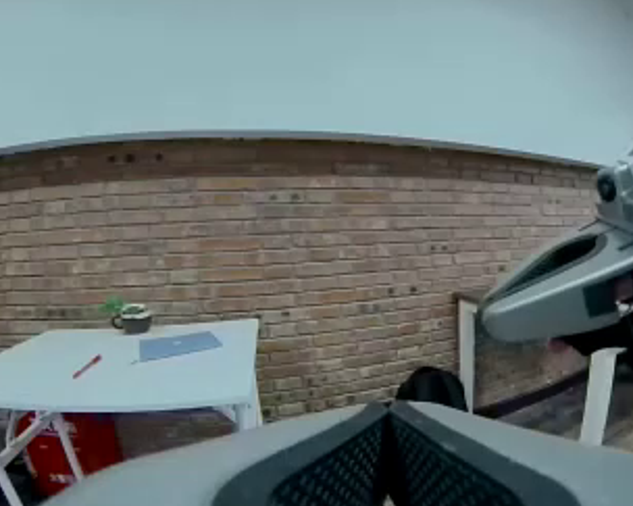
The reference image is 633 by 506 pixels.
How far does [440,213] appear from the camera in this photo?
135.6 cm

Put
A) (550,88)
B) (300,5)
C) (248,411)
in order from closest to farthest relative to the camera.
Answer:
(248,411) < (300,5) < (550,88)

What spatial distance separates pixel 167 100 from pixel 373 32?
0.866m

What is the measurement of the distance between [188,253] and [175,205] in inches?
7.53

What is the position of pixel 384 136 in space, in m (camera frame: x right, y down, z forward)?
(0.257, -0.467, 1.186)

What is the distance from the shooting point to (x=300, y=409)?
1297mm

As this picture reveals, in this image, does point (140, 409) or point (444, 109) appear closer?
point (140, 409)

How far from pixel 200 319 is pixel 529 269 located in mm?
1249

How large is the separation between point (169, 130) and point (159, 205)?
0.292 m

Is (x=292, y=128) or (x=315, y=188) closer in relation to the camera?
(x=292, y=128)

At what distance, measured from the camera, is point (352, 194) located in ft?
4.284

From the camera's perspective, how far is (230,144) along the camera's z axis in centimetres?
124.1

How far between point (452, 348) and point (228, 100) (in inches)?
56.74

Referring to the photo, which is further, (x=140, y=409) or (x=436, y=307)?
(x=436, y=307)

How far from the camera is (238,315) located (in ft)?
4.126

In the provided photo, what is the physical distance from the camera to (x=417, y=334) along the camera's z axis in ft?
4.435

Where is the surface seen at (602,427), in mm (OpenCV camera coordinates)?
(787, 524, 599)

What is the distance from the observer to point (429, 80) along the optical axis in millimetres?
1195

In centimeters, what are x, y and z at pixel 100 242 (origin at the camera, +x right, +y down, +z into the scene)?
(-86.0, -3.7, 118.9)

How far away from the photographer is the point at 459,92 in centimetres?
121.3

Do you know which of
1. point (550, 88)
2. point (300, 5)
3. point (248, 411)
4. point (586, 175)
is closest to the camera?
point (248, 411)

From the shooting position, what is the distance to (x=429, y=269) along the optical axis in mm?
1353

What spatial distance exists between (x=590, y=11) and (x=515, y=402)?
2680 millimetres
